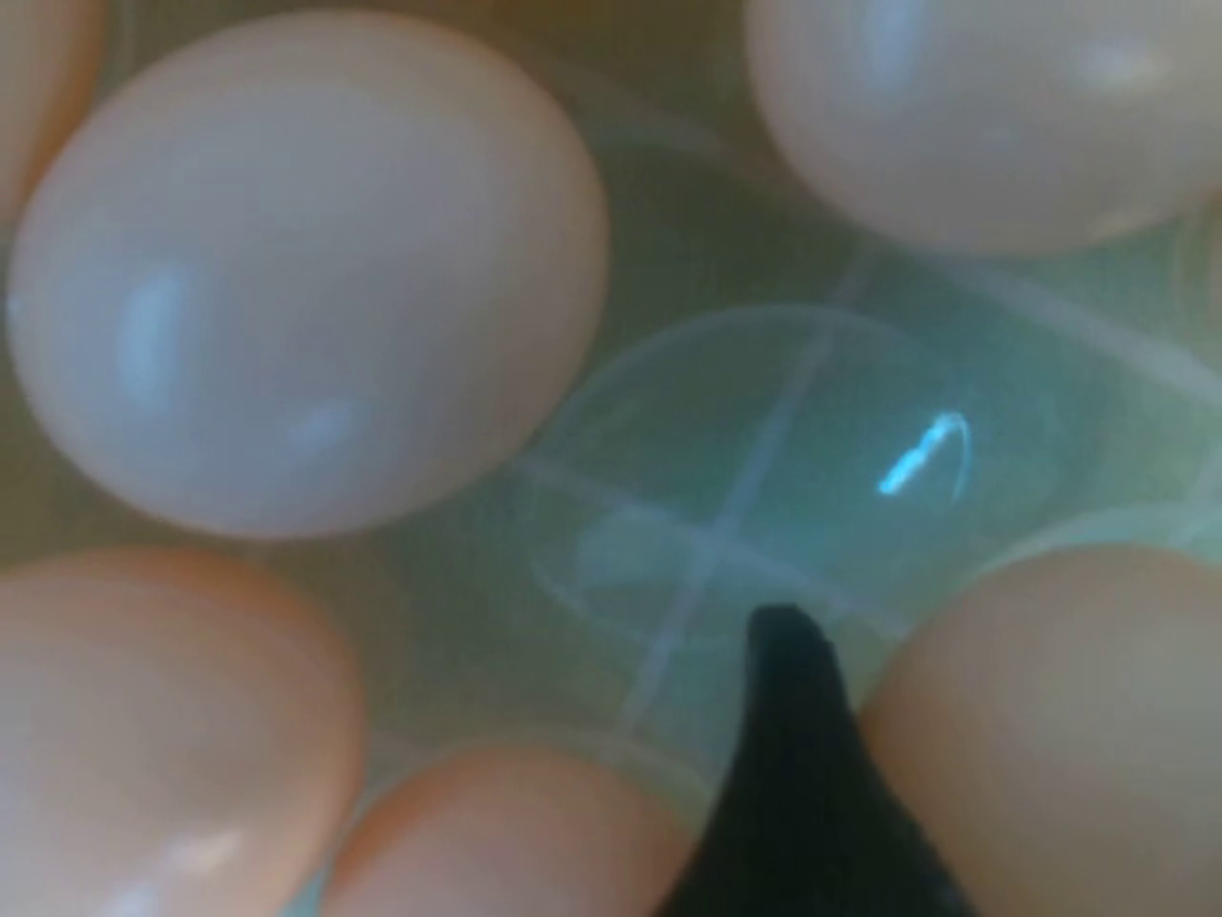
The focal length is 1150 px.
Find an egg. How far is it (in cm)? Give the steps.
Position in the image: (312, 258)
Endpoints: (193, 46), (423, 505)
Size in the image = √((423 − 193)² + (505 − 46)²) = 513 px
Actual size ≈ 4.6 cm
Distance = focal length × actual size / size in the image = 1150 × 4.6 / 513 = 10.3 cm
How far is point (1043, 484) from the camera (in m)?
0.142
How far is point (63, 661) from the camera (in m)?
0.109
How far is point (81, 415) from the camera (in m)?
0.103
